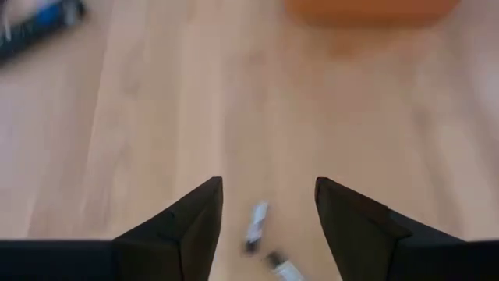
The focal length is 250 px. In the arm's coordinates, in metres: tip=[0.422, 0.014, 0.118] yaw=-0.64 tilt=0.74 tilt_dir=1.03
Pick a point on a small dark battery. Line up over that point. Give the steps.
Small dark battery: at (63, 14)
Where the gripper would land: (276, 216)
Gap right in the image ≈ -0.242 m
Gap up in the image ≈ 0.230 m
Image right, in the arm's axes = (cos(yaw), sin(yaw)) = (cos(-0.64), sin(-0.64)) = (0.802, -0.597)
Image up, in the arm's axes = (-sin(yaw), cos(yaw)) = (0.597, 0.802)
Move = gap right × image right + gap up × image up = -0.242 × (0.802, -0.597) + 0.230 × (0.597, 0.802) = (-0.057, 0.329) m
Goal = tip + move = (0.422, 0.014) + (-0.057, 0.329) = (0.365, 0.343) m
Distance to move = √((-0.057)² + 0.329²) = 0.334 m
Lined up before the move (within 0.02 m)? 0.334 ≥ 0.02, so no
